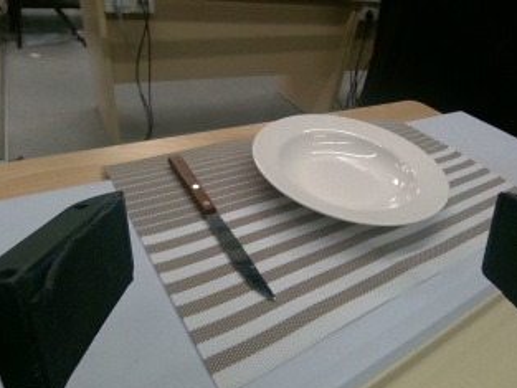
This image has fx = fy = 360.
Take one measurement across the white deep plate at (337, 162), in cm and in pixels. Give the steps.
Real size ≈ 20.8 cm
Edge pixels: (256, 138), (445, 201)
Apparent size = √((445 − 256)² + (201 − 138)²) = 199 px
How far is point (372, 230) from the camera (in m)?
0.36
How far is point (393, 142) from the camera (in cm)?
44.9
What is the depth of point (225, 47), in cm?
153.5
